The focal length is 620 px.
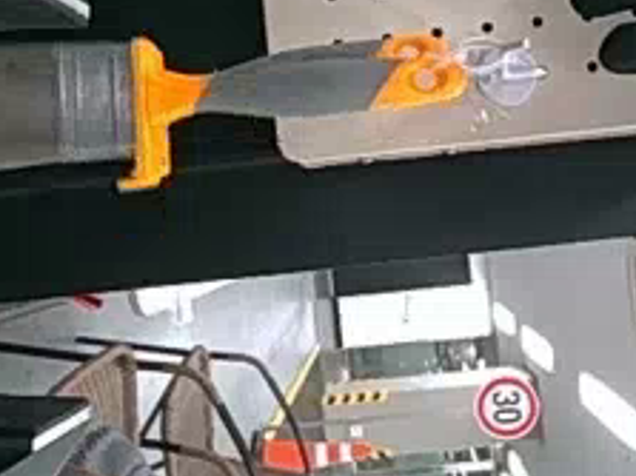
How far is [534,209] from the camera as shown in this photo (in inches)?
14.84

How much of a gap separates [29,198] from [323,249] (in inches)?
7.57

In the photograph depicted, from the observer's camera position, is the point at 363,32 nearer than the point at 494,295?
Yes

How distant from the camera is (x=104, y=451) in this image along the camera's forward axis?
1.16 m

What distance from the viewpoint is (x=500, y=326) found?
14.719ft

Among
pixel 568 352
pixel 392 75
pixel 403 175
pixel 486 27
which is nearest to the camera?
pixel 392 75

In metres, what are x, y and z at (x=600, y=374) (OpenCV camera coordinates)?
(1.444, 0.701, 3.083)

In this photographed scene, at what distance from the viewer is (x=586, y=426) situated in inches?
128.53

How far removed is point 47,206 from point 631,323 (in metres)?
2.90

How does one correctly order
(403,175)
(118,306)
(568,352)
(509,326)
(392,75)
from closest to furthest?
(392,75) → (403,175) → (118,306) → (568,352) → (509,326)

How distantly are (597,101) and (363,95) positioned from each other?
0.16 m

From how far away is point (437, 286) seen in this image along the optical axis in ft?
14.75

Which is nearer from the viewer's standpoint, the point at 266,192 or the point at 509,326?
the point at 266,192

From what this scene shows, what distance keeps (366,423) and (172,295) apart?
3.41 meters

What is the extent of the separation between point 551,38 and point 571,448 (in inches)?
142.07

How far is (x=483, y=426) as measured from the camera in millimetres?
4037

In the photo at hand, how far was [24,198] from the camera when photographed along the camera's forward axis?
0.41 m

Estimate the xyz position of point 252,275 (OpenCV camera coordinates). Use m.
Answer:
(-0.040, 0.023, 0.398)

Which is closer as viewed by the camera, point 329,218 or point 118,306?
point 329,218

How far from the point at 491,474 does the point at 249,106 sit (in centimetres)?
448.9

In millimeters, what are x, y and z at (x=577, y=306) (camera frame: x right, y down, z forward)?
(1456, 385, 3380)

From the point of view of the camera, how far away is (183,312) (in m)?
1.04

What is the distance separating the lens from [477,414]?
403.9cm
